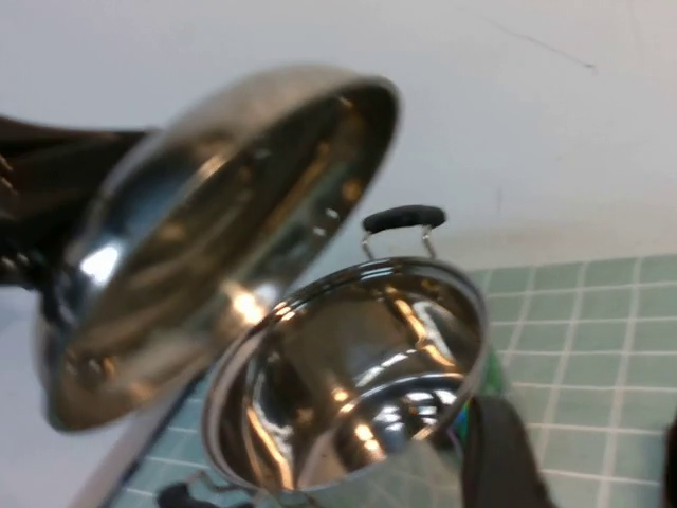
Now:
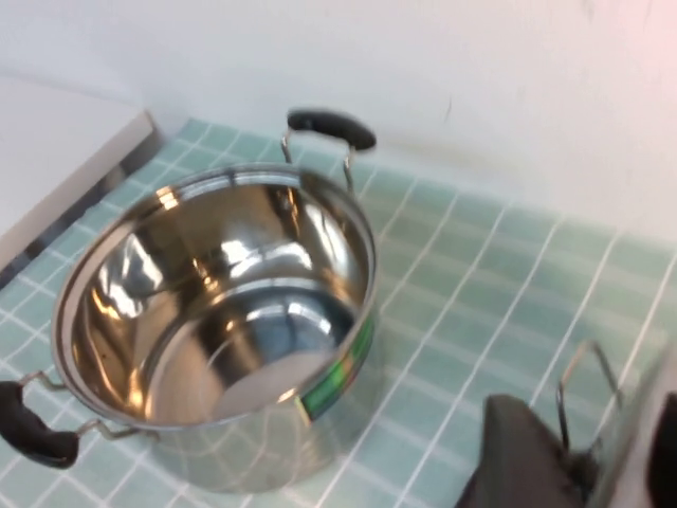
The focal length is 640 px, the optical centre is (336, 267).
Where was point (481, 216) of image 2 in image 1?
[564, 277]
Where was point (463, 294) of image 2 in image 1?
[576, 343]
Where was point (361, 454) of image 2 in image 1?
hidden
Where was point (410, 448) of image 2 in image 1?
[581, 489]
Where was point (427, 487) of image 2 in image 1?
out of view
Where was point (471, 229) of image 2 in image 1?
[559, 290]
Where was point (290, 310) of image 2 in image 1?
[411, 406]
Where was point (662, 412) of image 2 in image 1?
on the gripper
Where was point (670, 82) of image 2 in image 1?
out of view
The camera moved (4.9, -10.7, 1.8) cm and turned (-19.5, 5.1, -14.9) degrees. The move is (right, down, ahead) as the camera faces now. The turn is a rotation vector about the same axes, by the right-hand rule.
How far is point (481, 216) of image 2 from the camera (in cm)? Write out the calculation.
In image 1: (564, 277)
Lens distortion: small
Without the rotation = (564, 277) rotated by (19.5, -5.1, 14.9) degrees = (527, 110)
Disparity in y = 110 - 216 = -106 px
Pixels from centre = 110 - 267 = -157 px
Depth = (focal length * move down - pixels from centre * move ahead) / disparity = (640 * (-10.7) - (-157) * 1.8) / (-106) = (-6848 - (-282.6)) / (-106) = -6565.4 / (-106) = 61.9 cm
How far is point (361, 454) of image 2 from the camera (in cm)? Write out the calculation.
In image 1: hidden, so can't triangulate
Estimated depth ≈ 48.3 cm
